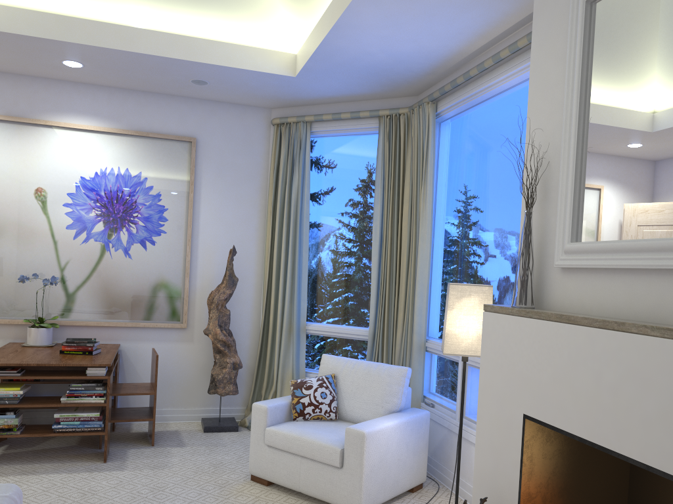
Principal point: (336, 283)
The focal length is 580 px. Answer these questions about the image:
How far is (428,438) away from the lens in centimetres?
336

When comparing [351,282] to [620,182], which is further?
[351,282]

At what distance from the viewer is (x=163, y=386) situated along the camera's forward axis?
447cm

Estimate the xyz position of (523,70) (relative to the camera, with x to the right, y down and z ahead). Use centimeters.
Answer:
(94, -107, 292)

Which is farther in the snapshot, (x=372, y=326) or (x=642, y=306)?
(x=372, y=326)

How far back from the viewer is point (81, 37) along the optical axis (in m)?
3.46

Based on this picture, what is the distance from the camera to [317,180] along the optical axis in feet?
14.9

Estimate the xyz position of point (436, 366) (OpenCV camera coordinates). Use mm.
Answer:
(630, 528, 3684)

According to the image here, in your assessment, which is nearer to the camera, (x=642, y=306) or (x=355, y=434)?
(x=642, y=306)

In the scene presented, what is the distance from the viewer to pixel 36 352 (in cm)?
378

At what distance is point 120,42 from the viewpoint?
3.52m

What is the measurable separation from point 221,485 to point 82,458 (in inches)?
38.0

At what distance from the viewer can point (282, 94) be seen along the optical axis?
14.0 feet

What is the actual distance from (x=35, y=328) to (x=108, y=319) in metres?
0.50

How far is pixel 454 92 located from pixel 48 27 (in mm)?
2432

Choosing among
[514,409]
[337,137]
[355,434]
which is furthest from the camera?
[337,137]

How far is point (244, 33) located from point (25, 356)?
2480mm

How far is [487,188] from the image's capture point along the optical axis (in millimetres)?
3308

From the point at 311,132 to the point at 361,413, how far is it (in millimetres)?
2259

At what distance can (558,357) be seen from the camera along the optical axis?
1814mm

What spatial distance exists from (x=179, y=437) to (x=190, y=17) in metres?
2.81

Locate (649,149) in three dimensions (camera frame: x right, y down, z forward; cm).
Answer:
(87, -37, 162)

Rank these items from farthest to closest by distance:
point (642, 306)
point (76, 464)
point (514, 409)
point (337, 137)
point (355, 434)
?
point (337, 137) → point (76, 464) → point (355, 434) → point (514, 409) → point (642, 306)
